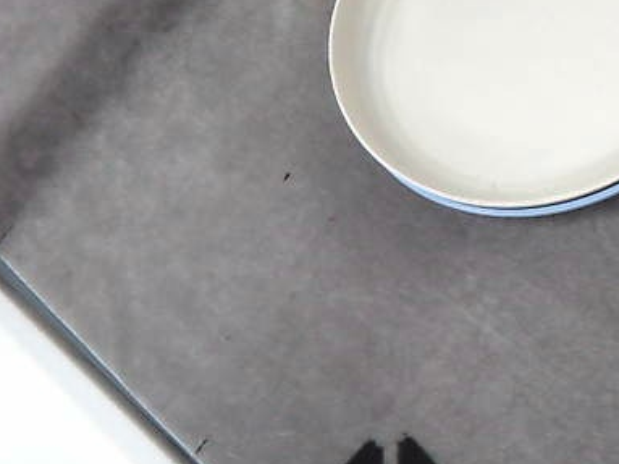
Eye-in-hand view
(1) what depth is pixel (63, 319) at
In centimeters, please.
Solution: 46.3 cm
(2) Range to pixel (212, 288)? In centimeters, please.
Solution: 42.3 cm
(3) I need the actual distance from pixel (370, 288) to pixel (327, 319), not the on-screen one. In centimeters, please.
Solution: 2.8 cm
